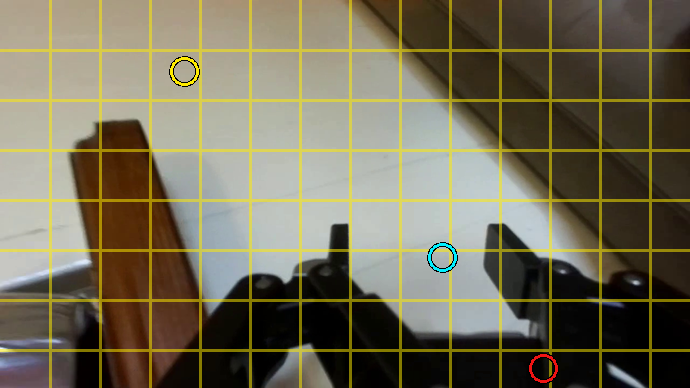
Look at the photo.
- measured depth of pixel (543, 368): 3 inches
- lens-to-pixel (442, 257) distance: 12 inches
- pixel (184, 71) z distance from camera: 16 inches
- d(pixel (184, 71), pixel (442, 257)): 12 inches
